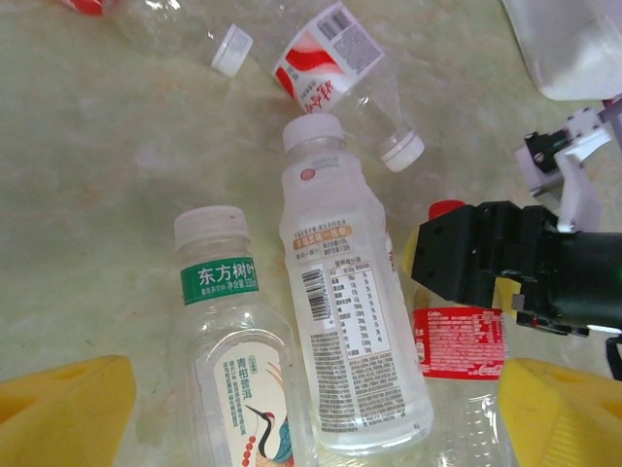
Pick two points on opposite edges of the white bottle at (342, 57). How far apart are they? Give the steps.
Actual size ≈ 6.8 cm
Endpoints: (297, 100), (369, 33)
Size in pixels = √((369 - 297)² + (100 - 33)²) = 98 px
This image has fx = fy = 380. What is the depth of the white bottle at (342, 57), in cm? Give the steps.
Depth = focal length × actual size / size in pixels = 380 × 6.8 / 98 = 26.4 cm
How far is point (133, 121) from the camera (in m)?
0.240
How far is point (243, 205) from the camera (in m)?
0.260
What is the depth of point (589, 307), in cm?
19.0
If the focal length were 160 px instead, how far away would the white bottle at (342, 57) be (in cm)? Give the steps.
Depth = focal length × actual size / size in pixels = 160 × 6.8 / 98 = 11.1 cm
